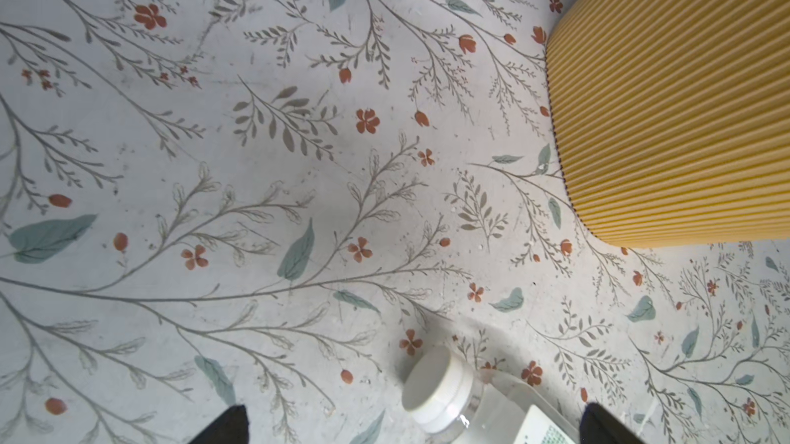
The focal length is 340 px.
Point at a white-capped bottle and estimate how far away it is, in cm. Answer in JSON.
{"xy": [503, 439], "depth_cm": 17.3}
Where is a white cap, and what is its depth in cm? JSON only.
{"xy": [436, 391], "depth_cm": 16.7}
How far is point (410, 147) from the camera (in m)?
0.23
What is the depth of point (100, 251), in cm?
16.3
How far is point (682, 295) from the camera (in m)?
0.30
